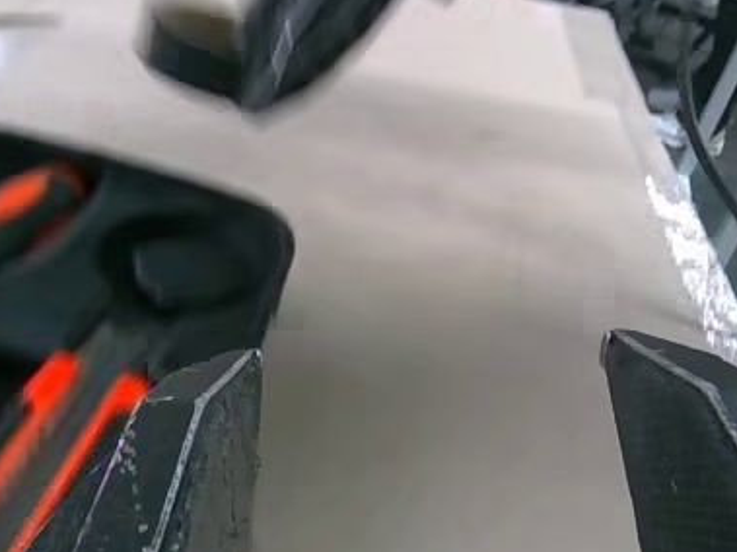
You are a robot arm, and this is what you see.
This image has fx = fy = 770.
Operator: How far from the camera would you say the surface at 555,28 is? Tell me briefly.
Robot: 0.591 m, roughly.
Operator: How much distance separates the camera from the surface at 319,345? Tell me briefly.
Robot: About 0.250 m from the camera.
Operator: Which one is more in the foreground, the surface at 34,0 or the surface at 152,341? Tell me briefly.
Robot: The nearer one is the surface at 152,341.
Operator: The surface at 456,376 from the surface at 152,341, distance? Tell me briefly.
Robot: About 0.097 m.
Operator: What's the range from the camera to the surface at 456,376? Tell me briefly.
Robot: About 0.250 m from the camera.
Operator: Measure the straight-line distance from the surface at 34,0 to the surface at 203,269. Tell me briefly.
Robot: Around 0.306 m.
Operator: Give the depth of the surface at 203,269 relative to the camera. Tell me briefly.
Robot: Around 0.240 m.
